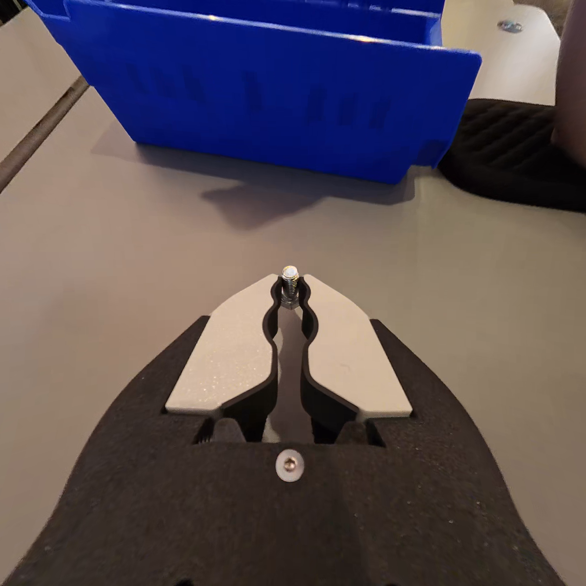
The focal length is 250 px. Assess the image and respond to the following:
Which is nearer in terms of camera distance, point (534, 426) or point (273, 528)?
point (273, 528)

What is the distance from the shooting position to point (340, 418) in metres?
0.07

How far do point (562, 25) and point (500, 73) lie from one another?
9.254ft

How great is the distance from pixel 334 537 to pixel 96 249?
0.24 metres

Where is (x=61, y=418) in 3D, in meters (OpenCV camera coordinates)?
(-0.141, 0.076, 0.149)

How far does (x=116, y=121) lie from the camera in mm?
260

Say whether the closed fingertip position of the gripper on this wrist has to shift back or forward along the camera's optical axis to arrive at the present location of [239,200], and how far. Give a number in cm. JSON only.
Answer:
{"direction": "forward", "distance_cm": 7.7}

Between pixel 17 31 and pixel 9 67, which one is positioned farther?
pixel 17 31

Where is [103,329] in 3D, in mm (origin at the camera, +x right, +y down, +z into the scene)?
(-132, 26, 172)

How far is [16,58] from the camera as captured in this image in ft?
1.00

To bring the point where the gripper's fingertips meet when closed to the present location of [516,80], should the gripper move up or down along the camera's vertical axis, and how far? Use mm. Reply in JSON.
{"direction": "up", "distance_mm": 253}

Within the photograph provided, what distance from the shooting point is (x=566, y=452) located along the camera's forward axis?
0.15 meters

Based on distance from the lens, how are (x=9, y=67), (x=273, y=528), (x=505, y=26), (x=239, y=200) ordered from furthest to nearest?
(x=505, y=26) > (x=9, y=67) > (x=239, y=200) > (x=273, y=528)

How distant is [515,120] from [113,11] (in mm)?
338

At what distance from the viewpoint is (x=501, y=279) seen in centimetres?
19.4

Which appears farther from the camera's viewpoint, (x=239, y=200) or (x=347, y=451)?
(x=239, y=200)

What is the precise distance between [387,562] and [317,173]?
0.25 m

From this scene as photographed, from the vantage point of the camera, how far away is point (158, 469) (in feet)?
0.16

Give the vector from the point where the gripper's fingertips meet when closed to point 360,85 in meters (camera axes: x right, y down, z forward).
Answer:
(0.043, -0.123, 0.011)

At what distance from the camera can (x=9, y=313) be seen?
6.88 inches

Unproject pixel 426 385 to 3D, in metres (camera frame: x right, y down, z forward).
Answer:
(0.038, 0.027, 0.071)

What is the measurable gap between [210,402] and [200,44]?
0.677ft

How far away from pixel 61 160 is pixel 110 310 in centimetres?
17.6

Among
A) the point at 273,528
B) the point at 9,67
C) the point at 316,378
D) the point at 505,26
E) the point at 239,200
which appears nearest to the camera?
the point at 273,528

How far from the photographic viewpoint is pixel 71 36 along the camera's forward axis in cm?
16.4

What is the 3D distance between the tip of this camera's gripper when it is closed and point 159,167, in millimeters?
192

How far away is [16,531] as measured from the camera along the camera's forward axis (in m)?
0.13
